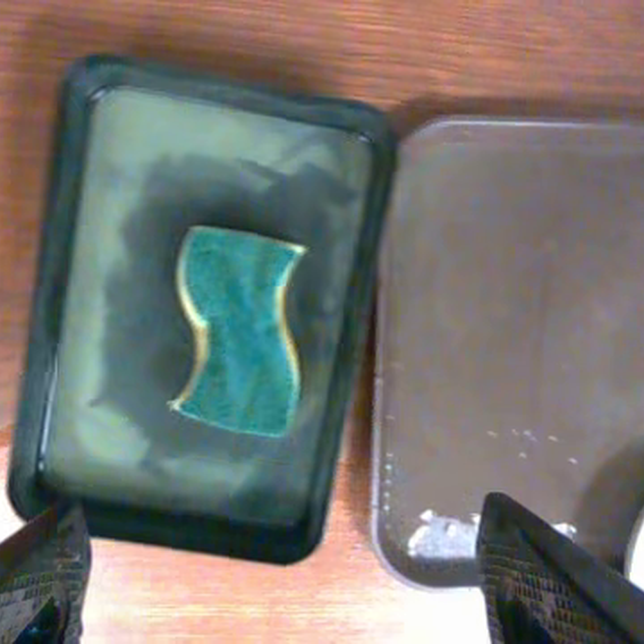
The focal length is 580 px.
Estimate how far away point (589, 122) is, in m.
0.360
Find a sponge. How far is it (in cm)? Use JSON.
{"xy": [237, 265], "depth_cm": 33.8}
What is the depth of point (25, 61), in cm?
34.1
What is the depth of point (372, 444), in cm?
37.6
